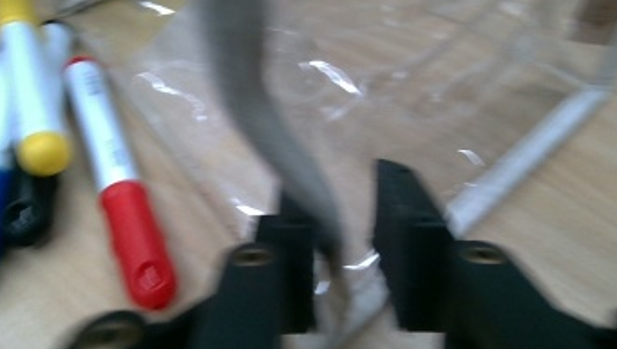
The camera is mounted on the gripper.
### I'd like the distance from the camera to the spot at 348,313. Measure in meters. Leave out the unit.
0.113

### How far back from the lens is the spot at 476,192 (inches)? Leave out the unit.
6.5

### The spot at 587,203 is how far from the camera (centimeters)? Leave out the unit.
16.3

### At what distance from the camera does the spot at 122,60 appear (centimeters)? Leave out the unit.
20.9

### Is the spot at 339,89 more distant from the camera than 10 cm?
Yes.

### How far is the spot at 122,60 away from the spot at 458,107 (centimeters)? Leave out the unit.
17.7

